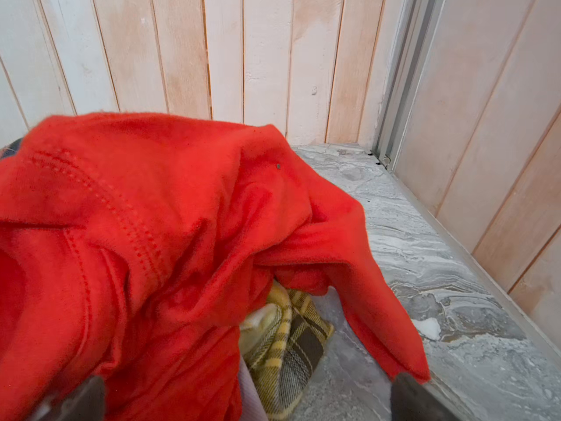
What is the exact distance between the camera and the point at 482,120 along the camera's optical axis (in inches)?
14.29

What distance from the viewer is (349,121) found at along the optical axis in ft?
1.652

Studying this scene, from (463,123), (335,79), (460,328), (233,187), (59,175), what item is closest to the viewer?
(59,175)

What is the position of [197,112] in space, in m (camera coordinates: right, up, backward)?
(-0.130, 0.142, -0.447)

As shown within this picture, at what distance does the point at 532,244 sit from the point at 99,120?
37.9cm

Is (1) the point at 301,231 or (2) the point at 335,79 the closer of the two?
(1) the point at 301,231

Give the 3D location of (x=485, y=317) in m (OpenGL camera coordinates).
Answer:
(0.159, -0.079, -0.248)

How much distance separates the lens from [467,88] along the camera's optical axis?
1.247 feet

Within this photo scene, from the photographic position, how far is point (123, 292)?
0.092 m

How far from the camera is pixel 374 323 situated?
0.610 ft

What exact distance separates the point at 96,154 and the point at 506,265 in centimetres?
39.6

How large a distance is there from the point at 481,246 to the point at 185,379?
36.7 centimetres

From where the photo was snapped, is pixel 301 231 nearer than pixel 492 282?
Yes

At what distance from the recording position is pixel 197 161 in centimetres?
11.8

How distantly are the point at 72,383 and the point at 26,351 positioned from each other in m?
0.018

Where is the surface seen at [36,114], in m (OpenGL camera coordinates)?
(-0.363, 0.134, -0.402)

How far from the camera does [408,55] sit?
441 millimetres

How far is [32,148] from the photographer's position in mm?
81

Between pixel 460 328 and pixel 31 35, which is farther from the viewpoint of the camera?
pixel 31 35

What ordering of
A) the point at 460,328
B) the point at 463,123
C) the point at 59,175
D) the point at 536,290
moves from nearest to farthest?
the point at 59,175 < the point at 460,328 < the point at 536,290 < the point at 463,123

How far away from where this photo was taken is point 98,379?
8.0 cm

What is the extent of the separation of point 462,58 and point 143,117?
1.333ft

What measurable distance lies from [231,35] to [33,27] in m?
0.258
